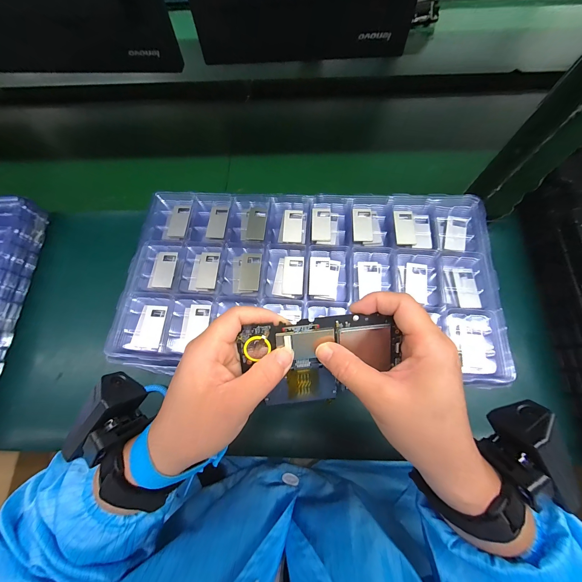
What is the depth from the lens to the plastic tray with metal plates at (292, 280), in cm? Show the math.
Opposite edges: (123, 290), (500, 296)
Actual size across the line of sight ≈ 40.8 cm
Size in the image = √((500 - 123)² + (296 - 290)²) = 377 px
Focal length ≈ 260 px
Depth = focal length × actual size / size in the image = 260 × 40.8 / 377 = 28.1 cm
